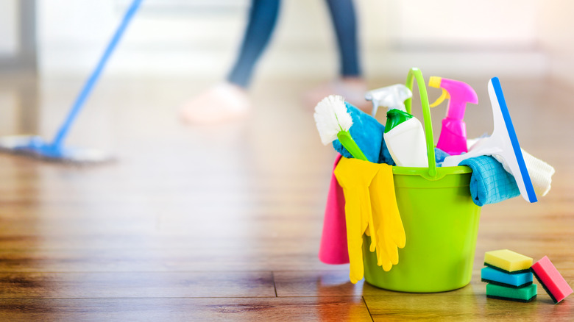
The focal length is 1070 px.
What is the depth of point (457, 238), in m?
1.938
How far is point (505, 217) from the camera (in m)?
2.427
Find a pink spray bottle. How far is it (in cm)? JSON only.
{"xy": [453, 113], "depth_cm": 201.9}
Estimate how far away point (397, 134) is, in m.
1.892
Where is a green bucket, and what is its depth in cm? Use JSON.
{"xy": [429, 223], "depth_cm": 191.8}
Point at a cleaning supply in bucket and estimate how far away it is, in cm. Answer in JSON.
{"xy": [501, 143], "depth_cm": 189.4}
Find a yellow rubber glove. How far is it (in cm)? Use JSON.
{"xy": [357, 209], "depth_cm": 190.8}
